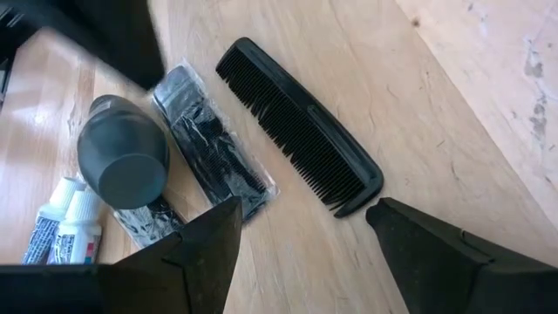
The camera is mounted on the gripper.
Input: Suppose this picture is shown in a mirrored, selfie-style preview. Does the wrapped black comb appear on the right or left side of the dark grey bottle at (122, 157)?
A) left
B) right
Output: A
Input: If you reflected this image in a mirror held along its side edge, would the reflection show the wrapped black comb to the right or left of the dark grey bottle at (122, 157)?
A) left
B) right
Output: A
